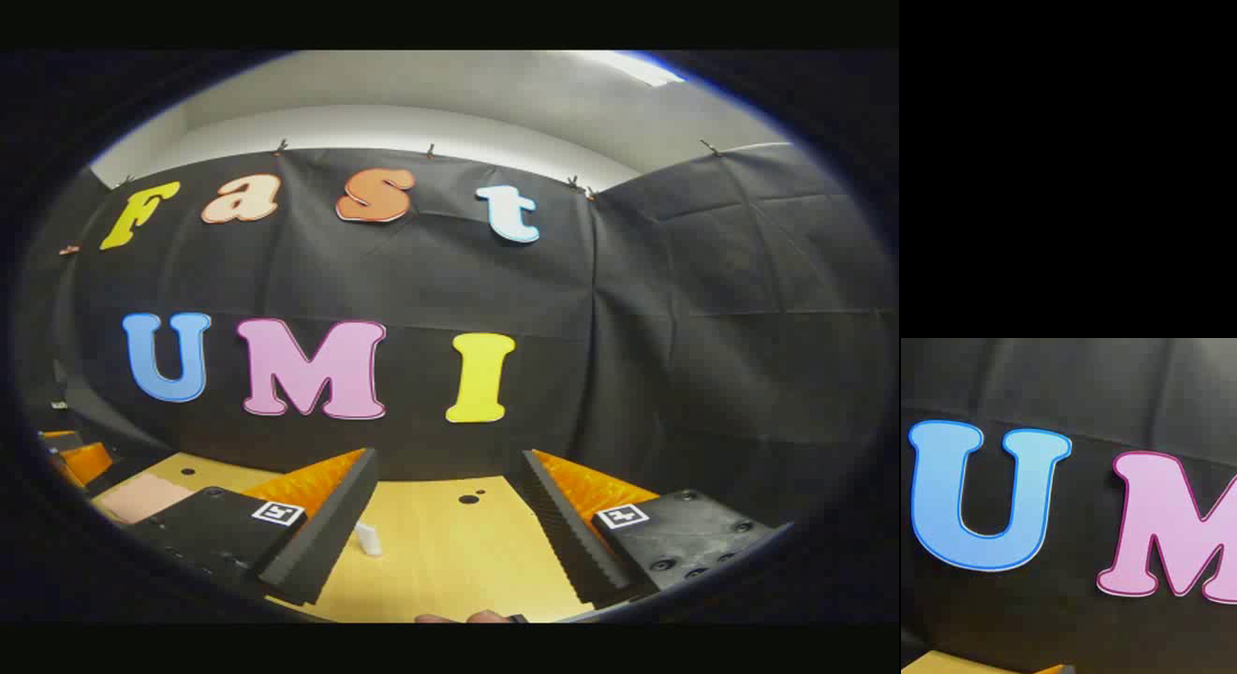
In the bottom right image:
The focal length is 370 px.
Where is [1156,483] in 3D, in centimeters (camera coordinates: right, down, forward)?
(15.8, -4.7, 64.7)

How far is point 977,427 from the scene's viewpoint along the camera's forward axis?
705 millimetres

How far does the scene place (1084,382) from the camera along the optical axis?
661 millimetres

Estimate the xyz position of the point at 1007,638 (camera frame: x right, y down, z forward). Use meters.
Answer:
(-0.151, 0.321, 0.745)

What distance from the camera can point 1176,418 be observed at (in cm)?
63.5

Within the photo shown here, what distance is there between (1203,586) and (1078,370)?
534mm

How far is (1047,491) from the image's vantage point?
0.682 meters

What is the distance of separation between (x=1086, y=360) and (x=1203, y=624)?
63.8 cm

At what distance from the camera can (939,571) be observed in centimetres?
74.4

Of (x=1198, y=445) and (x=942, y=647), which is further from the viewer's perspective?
(x=942, y=647)

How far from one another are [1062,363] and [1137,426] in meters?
0.210

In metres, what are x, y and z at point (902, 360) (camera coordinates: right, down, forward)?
(-0.420, -0.372, 0.727)

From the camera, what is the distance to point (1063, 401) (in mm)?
672

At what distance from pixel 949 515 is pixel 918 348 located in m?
0.440

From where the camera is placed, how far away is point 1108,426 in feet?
2.162

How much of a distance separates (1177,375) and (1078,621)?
0.580 metres

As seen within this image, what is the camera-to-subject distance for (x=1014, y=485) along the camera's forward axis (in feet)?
2.272

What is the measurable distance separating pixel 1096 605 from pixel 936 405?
22.25 inches

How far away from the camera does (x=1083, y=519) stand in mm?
680

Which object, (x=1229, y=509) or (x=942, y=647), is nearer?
(x=1229, y=509)
